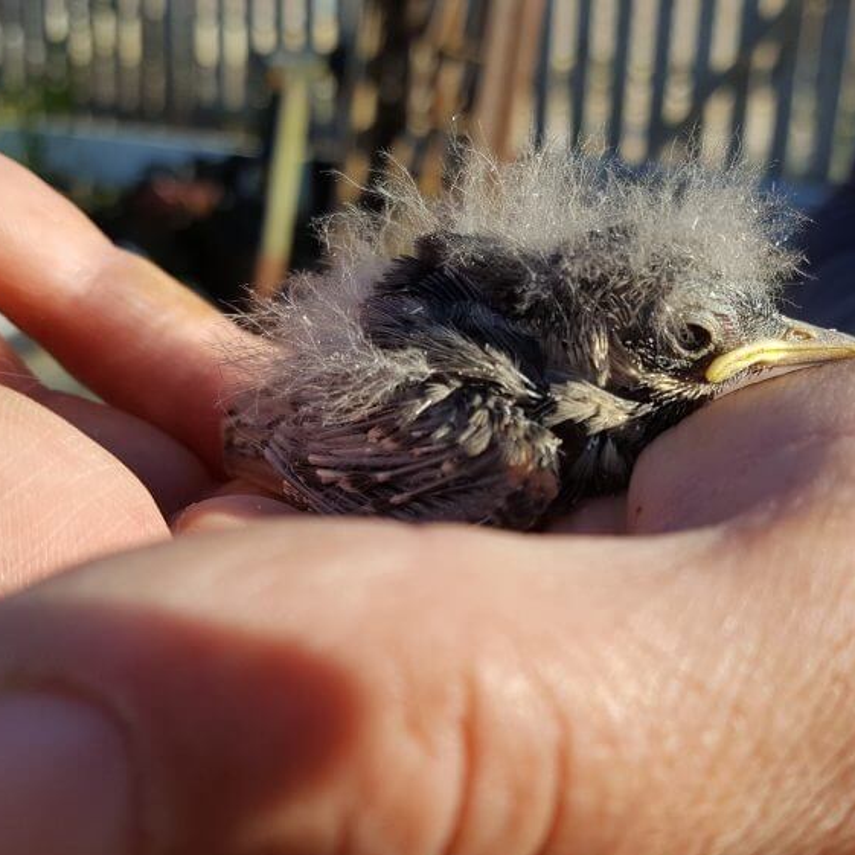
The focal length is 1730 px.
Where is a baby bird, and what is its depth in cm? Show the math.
Pixel: (515, 339)
Endpoints: (226, 433), (791, 255)
Apparent size = √((791 − 226)² + (433 − 255)²) = 592 px
Physical size ≈ 6.3 cm
Distance = focal length × physical size / apparent size = 1730 × 6.3 / 592 = 18.4 cm
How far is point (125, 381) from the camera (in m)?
0.22
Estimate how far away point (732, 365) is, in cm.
18.0
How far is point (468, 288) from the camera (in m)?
0.19
